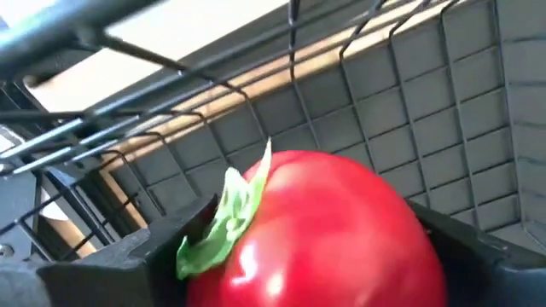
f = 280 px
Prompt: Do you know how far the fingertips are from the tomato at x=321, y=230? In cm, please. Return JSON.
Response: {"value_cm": 4.1}

